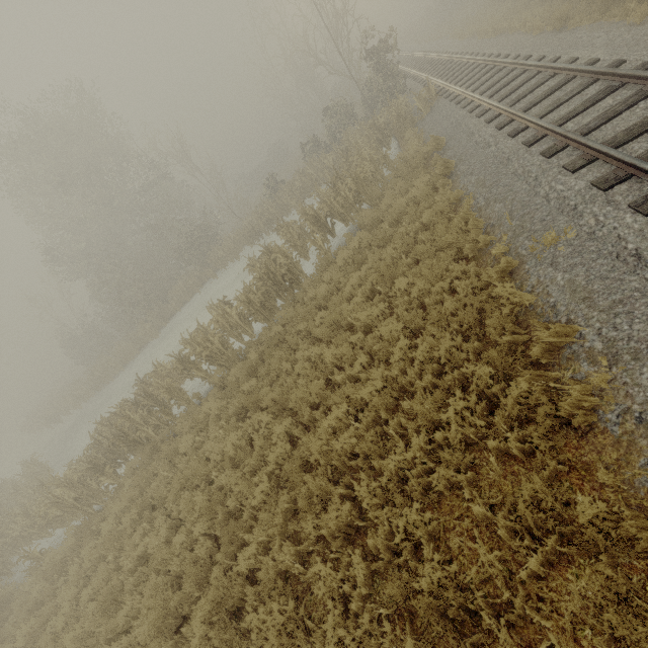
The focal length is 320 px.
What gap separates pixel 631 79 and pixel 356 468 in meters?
9.67

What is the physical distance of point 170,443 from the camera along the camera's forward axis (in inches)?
433

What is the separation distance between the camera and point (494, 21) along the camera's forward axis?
730 inches

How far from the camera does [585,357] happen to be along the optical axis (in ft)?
14.0

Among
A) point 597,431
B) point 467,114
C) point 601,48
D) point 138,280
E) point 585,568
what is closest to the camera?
point 585,568

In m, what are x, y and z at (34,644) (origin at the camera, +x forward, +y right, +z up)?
(8.78, -7.83, -8.69)

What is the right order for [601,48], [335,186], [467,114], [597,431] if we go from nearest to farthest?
[597,431]
[601,48]
[467,114]
[335,186]

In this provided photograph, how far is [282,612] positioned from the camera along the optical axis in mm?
4578

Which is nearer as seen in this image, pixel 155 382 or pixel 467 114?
pixel 467 114

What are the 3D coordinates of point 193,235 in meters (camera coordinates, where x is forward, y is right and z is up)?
(28.84, -11.58, 7.89)

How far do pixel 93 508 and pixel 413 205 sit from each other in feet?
51.6

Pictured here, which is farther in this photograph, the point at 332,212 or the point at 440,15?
the point at 440,15

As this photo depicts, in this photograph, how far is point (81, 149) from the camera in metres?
27.3

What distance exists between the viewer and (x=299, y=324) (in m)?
10.2

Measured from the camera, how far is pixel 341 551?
16.2 ft

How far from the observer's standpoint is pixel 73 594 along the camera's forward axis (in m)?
8.96

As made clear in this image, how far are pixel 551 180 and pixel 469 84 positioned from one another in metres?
10.4

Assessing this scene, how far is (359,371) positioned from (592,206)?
17.0 feet

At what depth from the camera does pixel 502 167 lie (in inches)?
324

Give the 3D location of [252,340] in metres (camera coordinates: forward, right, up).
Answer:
(12.80, -2.82, -0.66)

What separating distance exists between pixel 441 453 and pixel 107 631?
829 centimetres

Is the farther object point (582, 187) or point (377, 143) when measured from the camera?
point (377, 143)
